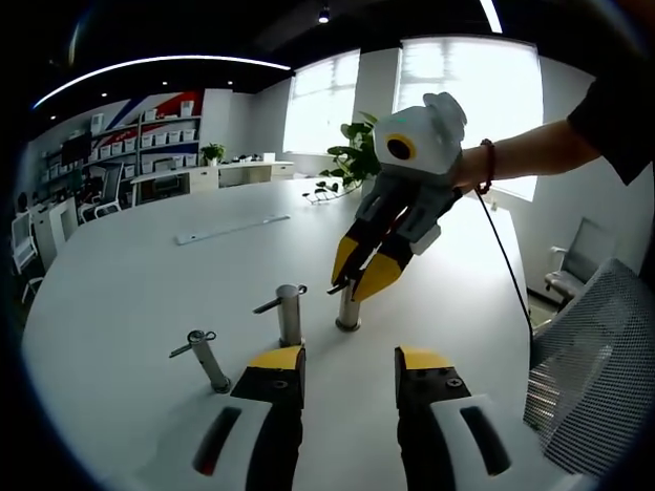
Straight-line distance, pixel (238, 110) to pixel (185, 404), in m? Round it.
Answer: 6.01
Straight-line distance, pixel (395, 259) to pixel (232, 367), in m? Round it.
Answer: 0.17
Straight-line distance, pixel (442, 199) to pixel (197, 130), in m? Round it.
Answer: 5.56
